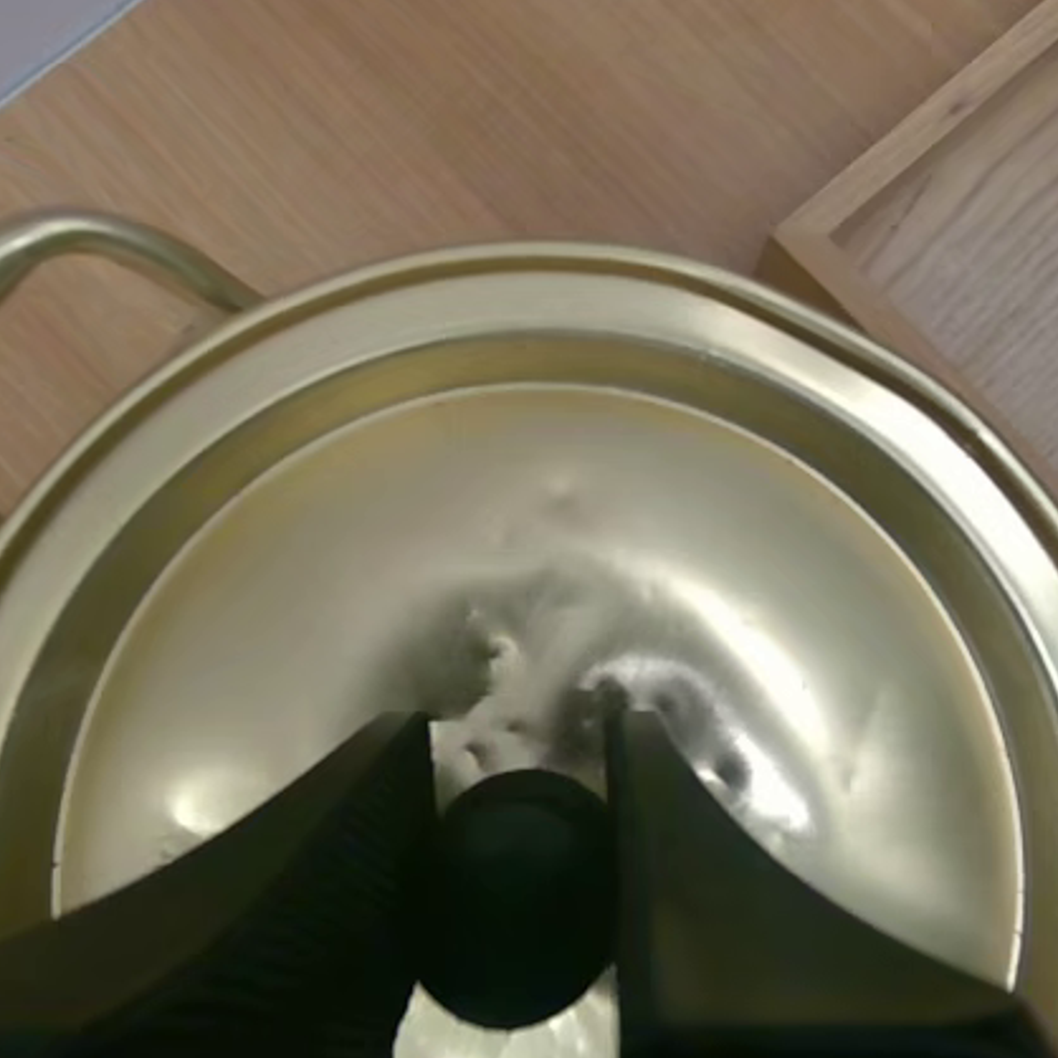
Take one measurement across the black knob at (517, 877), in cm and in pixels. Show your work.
Real size ~ 2.8 cm
Endpoints: (517, 770), (517, 1028)
Size in pixels = 1028 - 770 = 258 px
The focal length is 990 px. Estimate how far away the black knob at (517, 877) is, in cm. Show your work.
Depth = focal length * real size / size in pixels = 990 * 2.8 / 258 = 10.7 cm
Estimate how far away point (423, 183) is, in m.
0.221
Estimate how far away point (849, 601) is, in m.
0.141
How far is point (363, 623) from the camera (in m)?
0.140
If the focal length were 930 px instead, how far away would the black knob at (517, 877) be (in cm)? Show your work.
Depth = focal length * real size / size in pixels = 930 * 2.8 / 258 = 10.1 cm
